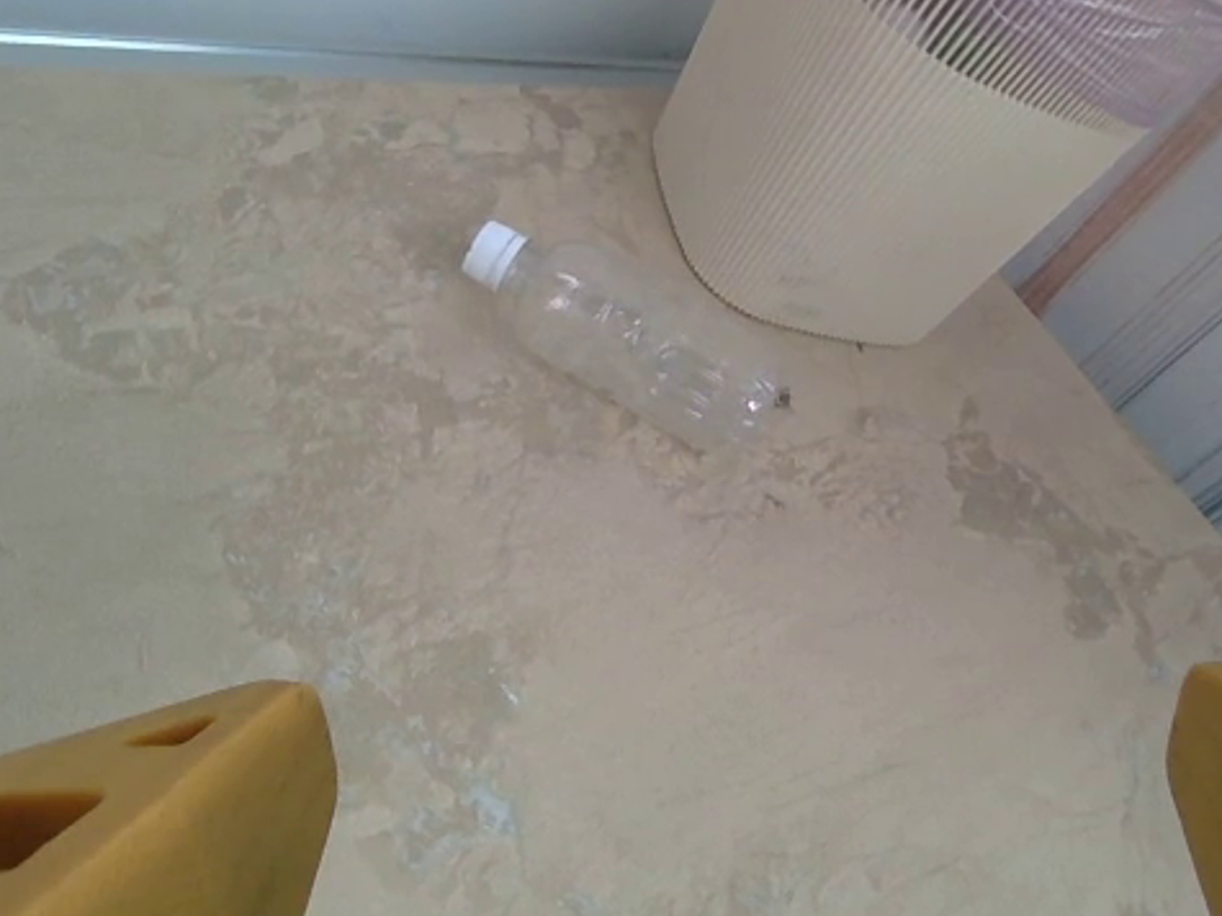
The length of the bottle seen at x=672, y=356 is about 186 mm.
The estimated distance from the tall beige ribbed plastic bin seen at x=953, y=21 to the bottle seen at x=672, y=356 is 217 mm.
